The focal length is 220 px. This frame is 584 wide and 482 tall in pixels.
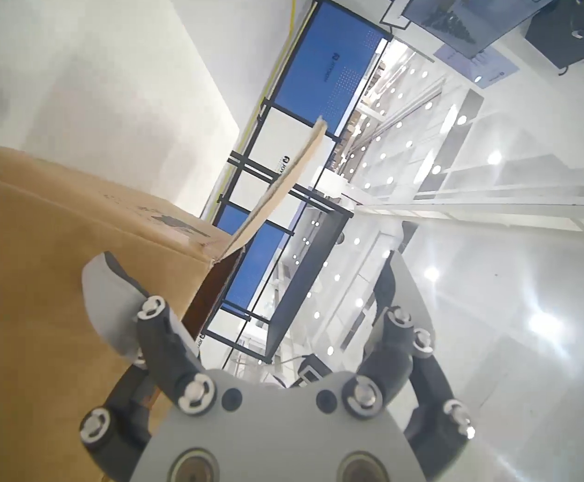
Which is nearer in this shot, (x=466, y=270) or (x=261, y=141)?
(x=261, y=141)

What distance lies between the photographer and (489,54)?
220.1 centimetres

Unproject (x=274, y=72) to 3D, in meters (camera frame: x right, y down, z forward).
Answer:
(-0.212, -2.031, 2.623)

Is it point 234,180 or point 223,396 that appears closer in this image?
point 223,396

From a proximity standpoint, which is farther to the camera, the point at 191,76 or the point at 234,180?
the point at 234,180

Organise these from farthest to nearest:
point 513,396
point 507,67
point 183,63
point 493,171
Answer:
point 493,171, point 513,396, point 507,67, point 183,63

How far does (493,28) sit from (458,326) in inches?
154.49

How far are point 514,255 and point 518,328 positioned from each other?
1.16 m

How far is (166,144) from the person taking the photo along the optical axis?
30.2cm

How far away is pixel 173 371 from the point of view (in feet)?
0.21

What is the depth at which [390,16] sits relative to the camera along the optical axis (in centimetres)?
214.1

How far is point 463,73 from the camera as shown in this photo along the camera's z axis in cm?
262.3

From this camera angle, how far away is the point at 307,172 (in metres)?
3.11

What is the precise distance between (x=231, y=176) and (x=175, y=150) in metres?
2.91

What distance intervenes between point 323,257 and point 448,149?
5.01 metres

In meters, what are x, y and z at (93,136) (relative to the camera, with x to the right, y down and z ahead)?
(-0.180, -0.095, 0.184)

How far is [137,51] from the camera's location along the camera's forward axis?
0.18 meters

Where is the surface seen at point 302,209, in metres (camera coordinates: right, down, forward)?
(0.149, -0.438, 3.103)

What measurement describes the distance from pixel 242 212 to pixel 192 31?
84.20 inches

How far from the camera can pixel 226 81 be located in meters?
1.70

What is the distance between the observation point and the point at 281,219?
10.231 ft

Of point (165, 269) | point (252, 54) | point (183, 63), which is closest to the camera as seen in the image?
point (165, 269)

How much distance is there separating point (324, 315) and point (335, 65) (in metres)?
5.49
